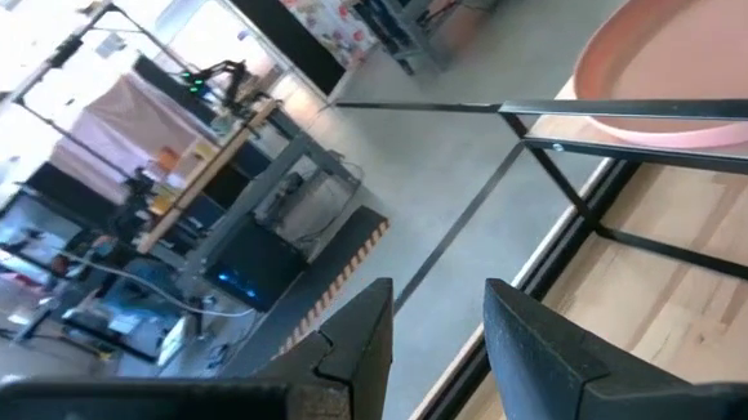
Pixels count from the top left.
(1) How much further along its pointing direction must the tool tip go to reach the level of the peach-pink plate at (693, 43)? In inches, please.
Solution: Around 7.7 inches forward.
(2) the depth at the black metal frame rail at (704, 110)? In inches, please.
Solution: 7.4 inches from the camera.
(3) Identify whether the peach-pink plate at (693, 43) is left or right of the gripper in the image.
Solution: Right, that's it.
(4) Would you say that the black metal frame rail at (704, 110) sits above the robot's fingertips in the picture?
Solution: Yes.
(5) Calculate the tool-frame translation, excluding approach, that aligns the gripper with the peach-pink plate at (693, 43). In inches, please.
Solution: Go 6.9 inches right and 2.9 inches up.
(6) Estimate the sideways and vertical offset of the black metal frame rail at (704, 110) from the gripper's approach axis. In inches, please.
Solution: It's 4.9 inches right and 1.6 inches up.
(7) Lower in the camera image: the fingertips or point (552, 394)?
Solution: In the camera image, point (552, 394) appears lower than the fingertips.
